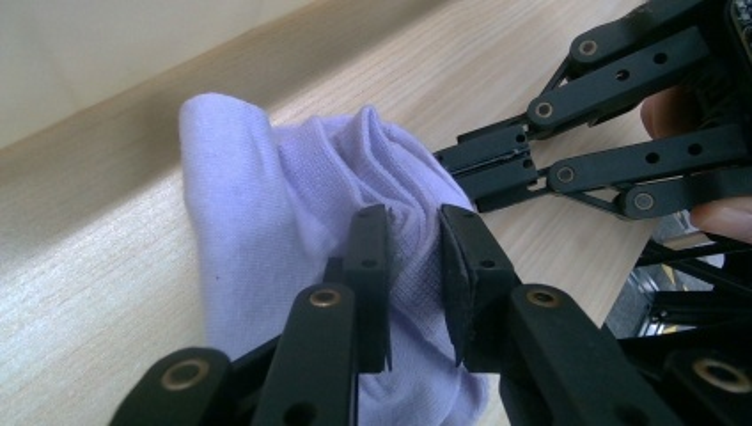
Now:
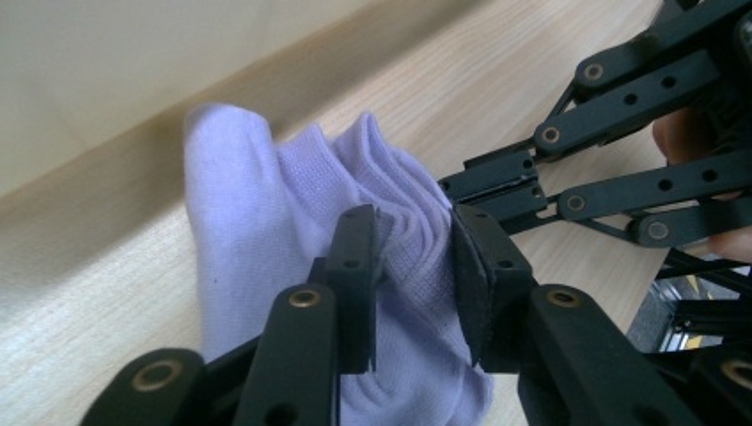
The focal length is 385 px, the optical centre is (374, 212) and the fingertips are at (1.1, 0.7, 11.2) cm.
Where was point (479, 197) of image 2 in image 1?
[473, 170]
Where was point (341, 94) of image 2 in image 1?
[337, 67]
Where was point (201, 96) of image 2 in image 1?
[196, 62]
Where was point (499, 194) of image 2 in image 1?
[492, 166]
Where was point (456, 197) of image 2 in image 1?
[450, 171]
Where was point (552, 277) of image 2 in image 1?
[540, 256]
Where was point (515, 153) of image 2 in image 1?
[508, 128]
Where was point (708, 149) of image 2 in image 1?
[694, 127]
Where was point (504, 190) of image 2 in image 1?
[497, 163]
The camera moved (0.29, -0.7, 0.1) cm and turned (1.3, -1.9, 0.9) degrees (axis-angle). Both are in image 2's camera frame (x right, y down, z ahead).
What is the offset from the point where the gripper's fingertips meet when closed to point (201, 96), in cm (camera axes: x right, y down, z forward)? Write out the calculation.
Match in image 1: (196, 62)
Lens distortion: small
Corrected for the turn = (196, 62) rotated by (-1.3, 1.9, -0.9) degrees = (210, 77)
Parallax in y = 77 - 96 = -19 px
Pixels from centre = 77 - 212 = -135 px
Depth = (focal length * move down - pixels from centre * move ahead) / parallax = (385 * (-0.7) - (-135) * 0.1) / (-19) = (-269.5 - (-13.5)) / (-19) = -256 / (-19) = 13.5 cm
Right of the camera = (x - centre x) * depth / focal length = (201 - 374) * 13.5 / 385 = -6.1 cm
Down from the camera = (y - centre y) * depth / focal length = (96 - 212) * 13.5 / 385 = -4.1 cm
Offset = (right, down, depth) - fingertips = (-6.1, -4.1, 13.5) - (1.1, 0.7, 11.2) = (-7.2, -4.8, 2.3) cm
Between the fingers? no
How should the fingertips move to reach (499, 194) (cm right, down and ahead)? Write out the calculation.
Match in image 1: (492, 166)
Lens distortion: small
Corrected for the turn = (492, 166) rotated by (-1.3, 1.9, -0.9) degrees = (505, 172)
Parallax in y = 172 - 194 = -22 px
Pixels from centre = 172 - 212 = -40 px
Depth = (focal length * move down - pixels from centre * move ahead) / parallax = (385 * (-0.7) - (-40) * 0.1) / (-22) = (-269.5 - (-4)) / (-22) = -265.5 / (-22) = 12.1 cm
Right of the camera = (x - centre x) * depth / focal length = (499 - 374) * 12.1 / 385 = 3.9 cm
Down from the camera = (y - centre y) * depth / focal length = (194 - 212) * 12.1 / 385 = -0.6 cm
Offset = (right, down, depth) - fingertips = (3.9, -0.6, 12.1) - (1.1, 0.7, 11.2) = (2.8, -1.3, 0.9) cm
Between the fingers? maybe
